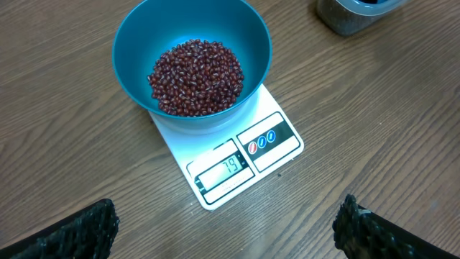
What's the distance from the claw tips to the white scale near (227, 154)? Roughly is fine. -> 20 centimeters
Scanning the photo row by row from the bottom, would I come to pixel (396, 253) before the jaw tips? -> yes
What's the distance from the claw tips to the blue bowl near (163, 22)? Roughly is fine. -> 27 centimeters
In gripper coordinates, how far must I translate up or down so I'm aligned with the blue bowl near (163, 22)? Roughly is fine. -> 7 centimeters up
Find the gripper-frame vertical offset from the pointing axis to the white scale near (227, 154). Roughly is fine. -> 8 centimeters down
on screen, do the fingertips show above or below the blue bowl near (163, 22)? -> below
